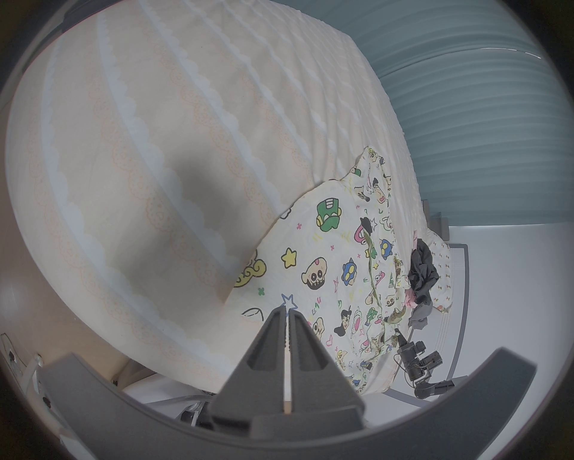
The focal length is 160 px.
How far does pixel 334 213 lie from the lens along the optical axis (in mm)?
205

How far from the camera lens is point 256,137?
5.70 inches

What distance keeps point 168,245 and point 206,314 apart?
6.4 centimetres

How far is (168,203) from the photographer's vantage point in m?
0.10

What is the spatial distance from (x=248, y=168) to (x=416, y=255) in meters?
0.85

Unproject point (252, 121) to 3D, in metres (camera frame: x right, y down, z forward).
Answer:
(-0.036, -0.115, 0.142)

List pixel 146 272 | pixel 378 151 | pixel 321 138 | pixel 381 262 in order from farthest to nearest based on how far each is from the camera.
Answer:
1. pixel 378 151
2. pixel 381 262
3. pixel 321 138
4. pixel 146 272

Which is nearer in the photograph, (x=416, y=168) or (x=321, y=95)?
(x=321, y=95)

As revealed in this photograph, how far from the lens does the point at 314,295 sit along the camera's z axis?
18.5 centimetres

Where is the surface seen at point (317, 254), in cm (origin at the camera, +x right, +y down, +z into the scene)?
(4.0, 3.1, 19.4)

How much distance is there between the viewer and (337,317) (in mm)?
218

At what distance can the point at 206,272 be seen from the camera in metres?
0.12

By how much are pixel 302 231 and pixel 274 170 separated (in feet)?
0.24

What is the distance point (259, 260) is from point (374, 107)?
24.80 inches

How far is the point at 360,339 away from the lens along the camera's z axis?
282 millimetres

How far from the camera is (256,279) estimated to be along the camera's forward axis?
135mm

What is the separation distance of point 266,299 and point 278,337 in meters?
0.08

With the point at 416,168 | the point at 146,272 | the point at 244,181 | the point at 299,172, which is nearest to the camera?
the point at 146,272

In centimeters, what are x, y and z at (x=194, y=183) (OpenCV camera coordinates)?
(-7.4, -3.7, 11.0)

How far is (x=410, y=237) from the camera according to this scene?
0.61m

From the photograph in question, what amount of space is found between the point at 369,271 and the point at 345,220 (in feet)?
0.46

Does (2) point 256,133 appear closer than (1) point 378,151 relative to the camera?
Yes

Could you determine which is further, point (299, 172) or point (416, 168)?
point (416, 168)
